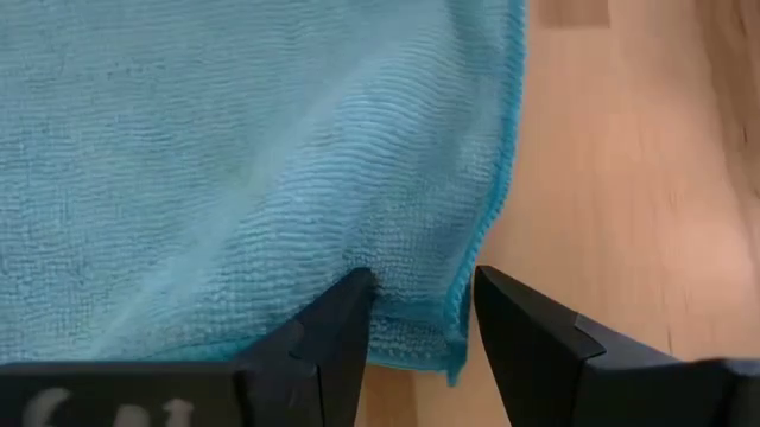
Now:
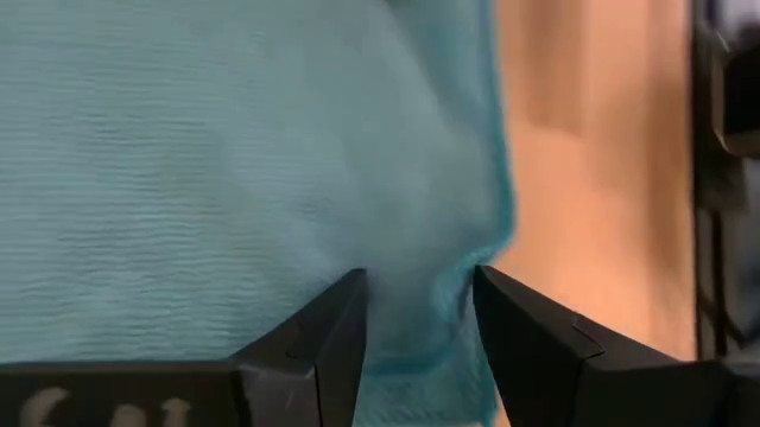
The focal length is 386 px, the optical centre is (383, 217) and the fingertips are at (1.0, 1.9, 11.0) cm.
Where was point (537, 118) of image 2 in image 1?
[550, 18]
